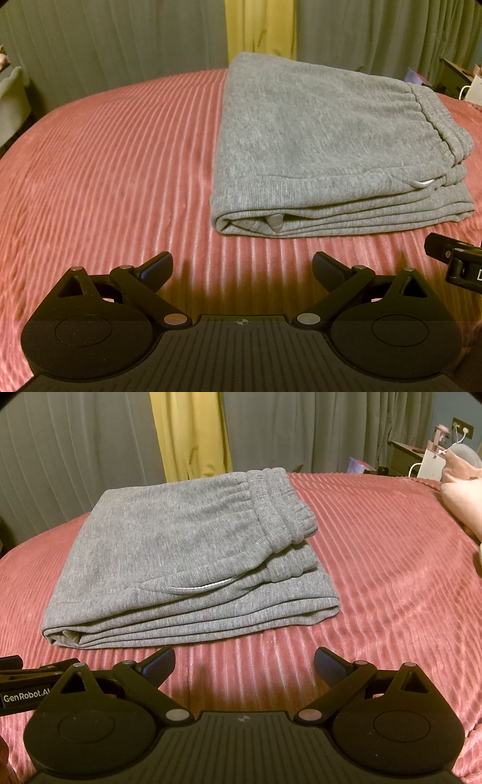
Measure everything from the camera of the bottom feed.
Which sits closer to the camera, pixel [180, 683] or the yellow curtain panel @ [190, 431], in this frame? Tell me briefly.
Pixel [180, 683] sits closer.
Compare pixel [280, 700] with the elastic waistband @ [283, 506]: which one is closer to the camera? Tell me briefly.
Pixel [280, 700] is closest.
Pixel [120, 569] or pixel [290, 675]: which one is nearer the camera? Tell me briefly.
It looks like pixel [290, 675] is nearer.
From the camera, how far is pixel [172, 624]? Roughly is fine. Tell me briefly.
It's roughly 20 cm from the lens.
